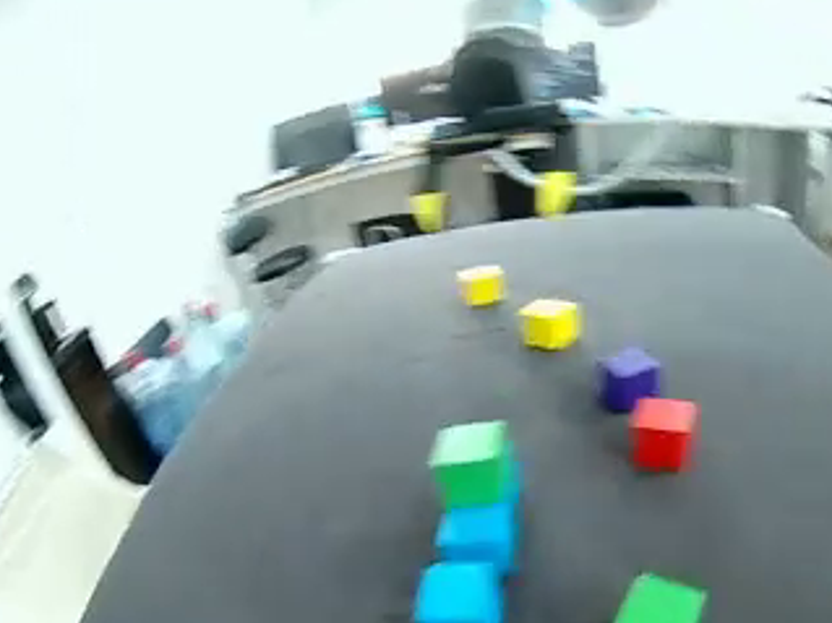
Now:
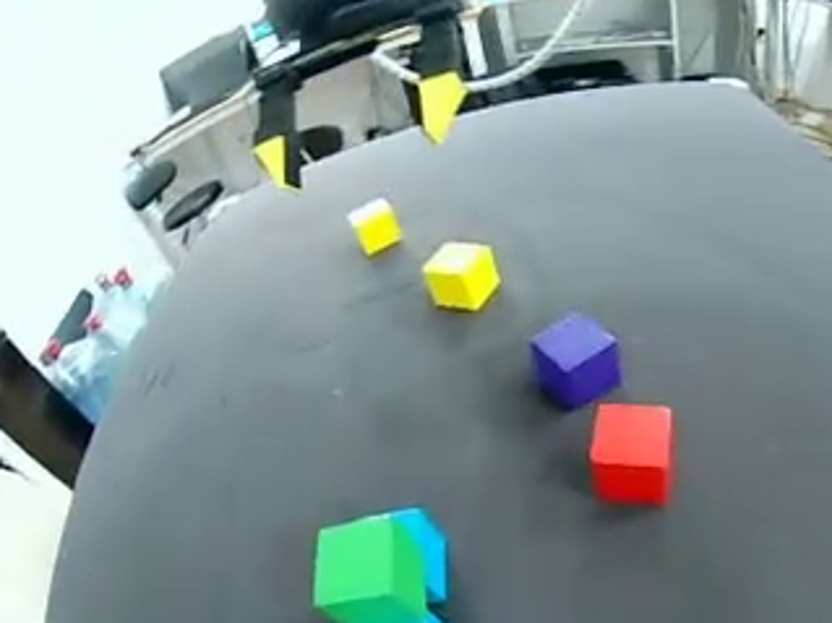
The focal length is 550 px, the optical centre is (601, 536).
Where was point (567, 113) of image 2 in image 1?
[637, 223]
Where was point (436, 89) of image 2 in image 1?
[551, 178]
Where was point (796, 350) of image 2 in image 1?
[795, 393]
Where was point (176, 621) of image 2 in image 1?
[270, 525]
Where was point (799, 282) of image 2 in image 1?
[803, 352]
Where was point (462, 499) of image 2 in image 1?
[535, 460]
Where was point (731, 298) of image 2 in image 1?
[750, 358]
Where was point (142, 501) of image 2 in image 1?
[251, 446]
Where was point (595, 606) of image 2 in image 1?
[628, 530]
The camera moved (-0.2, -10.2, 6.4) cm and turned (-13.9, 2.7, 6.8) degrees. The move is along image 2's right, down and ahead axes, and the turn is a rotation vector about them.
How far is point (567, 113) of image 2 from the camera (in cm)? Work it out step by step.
In image 1: (637, 223)
Lens distortion: too large to triangulate
Depth ≈ 45.7 cm
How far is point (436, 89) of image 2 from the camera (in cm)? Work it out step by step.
In image 1: (551, 178)
Lens distortion: too large to triangulate
Depth ≈ 21.0 cm
